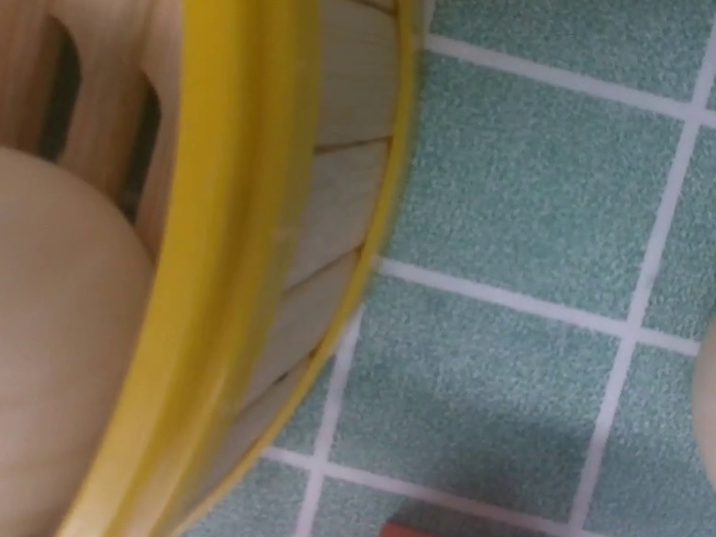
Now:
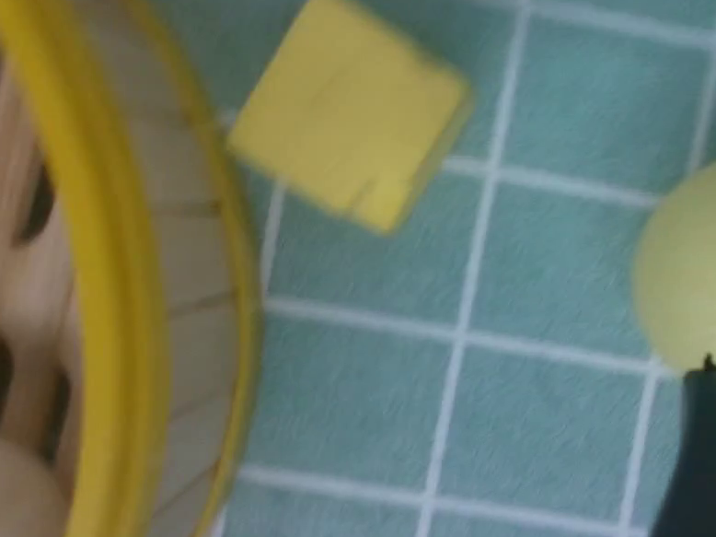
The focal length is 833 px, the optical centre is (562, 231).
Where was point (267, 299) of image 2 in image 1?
[430, 37]
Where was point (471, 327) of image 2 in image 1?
[711, 104]
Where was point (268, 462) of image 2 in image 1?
[419, 260]
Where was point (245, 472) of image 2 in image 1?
[390, 268]
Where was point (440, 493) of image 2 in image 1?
[646, 324]
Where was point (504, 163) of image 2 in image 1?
out of view
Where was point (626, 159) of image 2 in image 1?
out of view
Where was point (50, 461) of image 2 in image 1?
[130, 216]
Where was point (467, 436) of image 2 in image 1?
[688, 254]
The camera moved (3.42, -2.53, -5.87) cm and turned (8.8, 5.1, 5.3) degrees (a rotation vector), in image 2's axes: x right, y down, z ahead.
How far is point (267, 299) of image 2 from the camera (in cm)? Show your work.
In image 1: (430, 37)
Lens distortion: small
With the camera's turn undone = (430, 37) rotated by (-8.8, -5.1, -5.3) degrees = (345, 182)
Parallax in y = 182 - 299 = -117 px
Pixels from centre = 182 - 231 = -49 px
Depth = (focal length * move down - pixels from centre * move ahead) / parallax = (833 * (-2.53) - (-49) * (-5.87)) / (-117) = (-2107.49 - 287.63) / (-117) = -2395.12 / (-117) = 20.5 cm
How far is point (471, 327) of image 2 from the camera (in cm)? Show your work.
In image 1: (711, 104)
Lens distortion: small
With the camera's turn undone = (711, 104) rotated by (-8.8, -5.1, -5.3) degrees = (628, 224)
Parallax in x = 628 - 471 = 157 px
Pixels from centre = 628 - 562 = 66 px
Depth = (focal length * move right - pixels from centre * move ahead) / parallax = (833 * 3.42 - 66 * (-5.87)) / 157 = (2848.86 - (-387.42)) / 157 = 3236.28 / 157 = 20.6 cm
